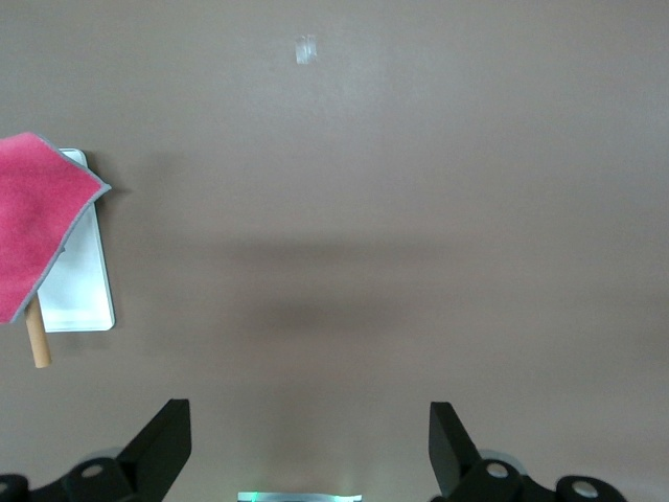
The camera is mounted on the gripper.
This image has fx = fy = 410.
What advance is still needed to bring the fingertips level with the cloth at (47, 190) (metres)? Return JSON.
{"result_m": 0.280}

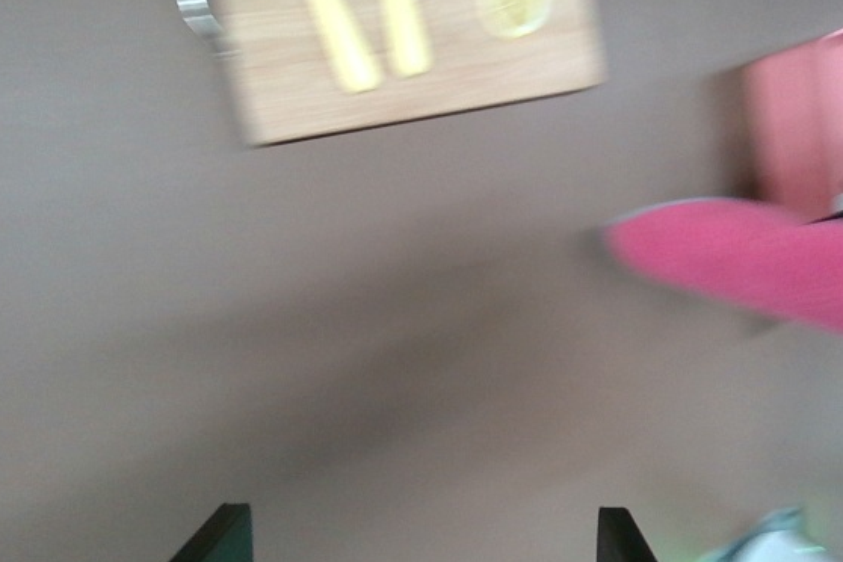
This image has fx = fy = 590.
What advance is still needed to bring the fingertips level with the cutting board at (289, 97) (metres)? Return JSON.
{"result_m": 0.302}

